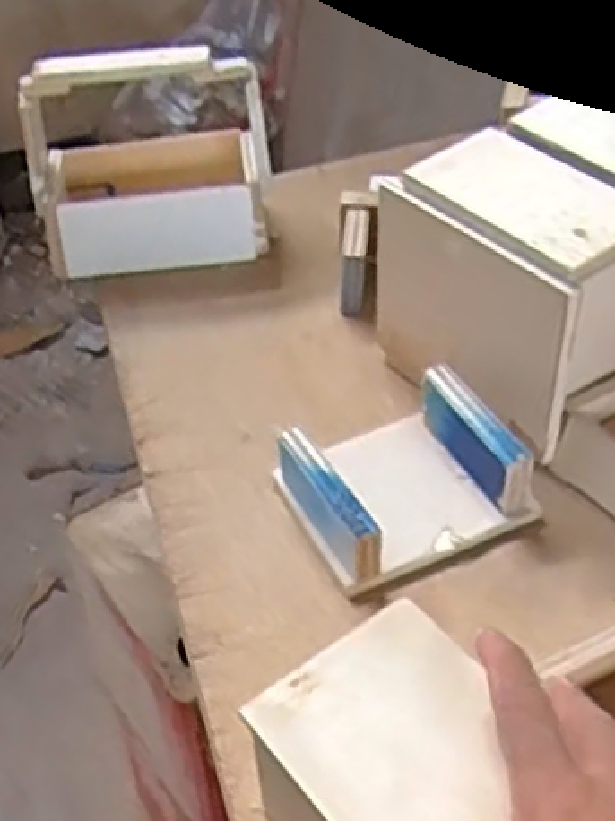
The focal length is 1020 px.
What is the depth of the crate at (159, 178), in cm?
74.1
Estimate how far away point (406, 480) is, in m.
0.541
